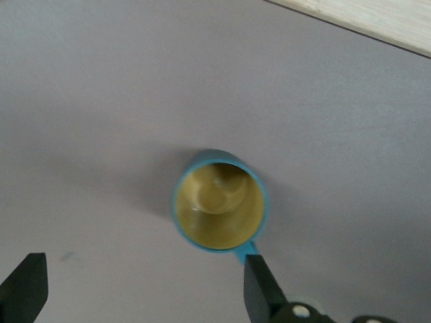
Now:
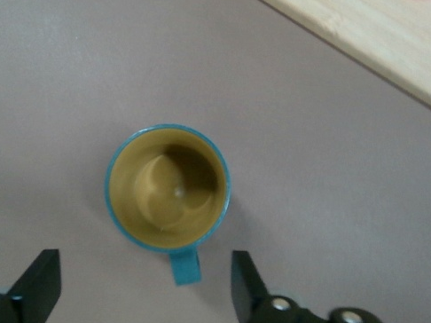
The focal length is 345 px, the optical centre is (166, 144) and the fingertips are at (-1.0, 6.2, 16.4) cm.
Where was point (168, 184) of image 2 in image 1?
[208, 178]
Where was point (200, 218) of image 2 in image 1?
[242, 198]
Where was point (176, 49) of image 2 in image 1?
[180, 59]
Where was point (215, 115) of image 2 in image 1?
[229, 110]
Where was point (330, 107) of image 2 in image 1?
[328, 77]
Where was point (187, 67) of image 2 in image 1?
[194, 74]
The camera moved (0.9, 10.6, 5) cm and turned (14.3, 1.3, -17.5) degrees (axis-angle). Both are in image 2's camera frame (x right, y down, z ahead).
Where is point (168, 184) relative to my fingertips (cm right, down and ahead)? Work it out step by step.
Same point in image 1: (208, 178)
Lens distortion: small
Corrected for the turn = (208, 178) rotated by (-14.3, -1.3, 17.5) degrees = (176, 278)
Parallax in y = 278 - 184 = 94 px
Pixels from centre = 278 - 144 = 134 px
Depth = (focal length * move down - pixels from centre * move ahead) / parallax = (345 * 10.6 - 134 * 5) / 94 = (3657 - 670) / 94 = 2987 / 94 = 31.8 cm
Right of the camera = (x - centre x) * depth / focal length = (168 - 166) * 31.8 / 345 = 0.2 cm
Down from the camera = (y - centre y) * depth / focal length = (184 - 144) * 31.8 / 345 = 3.7 cm
From the fingertips = (right, down, depth) - fingertips = (0.2, 3.7, 31.8) - (-1.0, 6.2, 16.4) = (1.2, -2.5, 15.4) cm
Would closing now pinch that exact spot? no
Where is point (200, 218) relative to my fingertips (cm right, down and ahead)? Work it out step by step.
Same point in image 1: (242, 198)
Lens distortion: small
Corrected for the turn = (242, 198) rotated by (-14.3, -1.3, 17.5) degrees = (205, 312)
Parallax in y = 312 - 218 = 94 px
Pixels from centre = 312 - 144 = 168 px
Depth = (focal length * move down - pixels from centre * move ahead) / parallax = (345 * 10.6 - 168 * 5) / 94 = (3657 - 840) / 94 = 2817 / 94 = 30.0 cm
Right of the camera = (x - centre x) * depth / focal length = (200 - 166) * 30.0 / 345 = 3.0 cm
Down from the camera = (y - centre y) * depth / focal length = (218 - 144) * 30.0 / 345 = 6.4 cm
From the fingertips = (right, down, depth) - fingertips = (3.0, 6.4, 30.0) - (-1.0, 6.2, 16.4) = (4.0, 0.2, 13.6) cm
Would closing now pinch that exact spot? no
